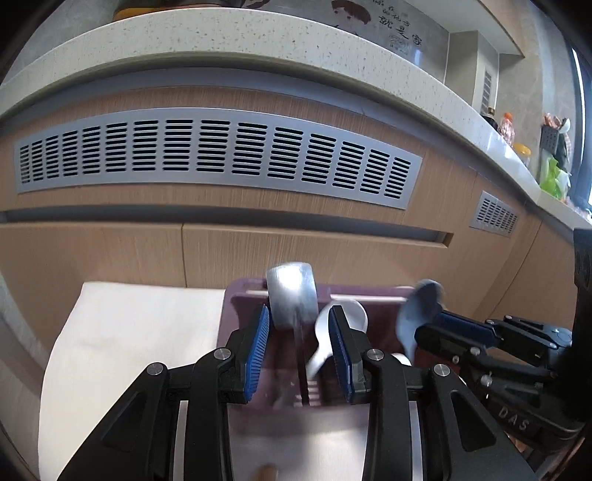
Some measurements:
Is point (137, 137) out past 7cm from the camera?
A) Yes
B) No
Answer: A
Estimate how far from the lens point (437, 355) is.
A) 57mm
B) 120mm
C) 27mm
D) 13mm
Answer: B
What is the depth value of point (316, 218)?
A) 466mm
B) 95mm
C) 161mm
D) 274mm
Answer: D
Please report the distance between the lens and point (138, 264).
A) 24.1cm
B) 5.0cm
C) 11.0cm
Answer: A
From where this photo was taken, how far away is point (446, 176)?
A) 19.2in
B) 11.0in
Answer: B
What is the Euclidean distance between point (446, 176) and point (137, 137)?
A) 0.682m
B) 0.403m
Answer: B
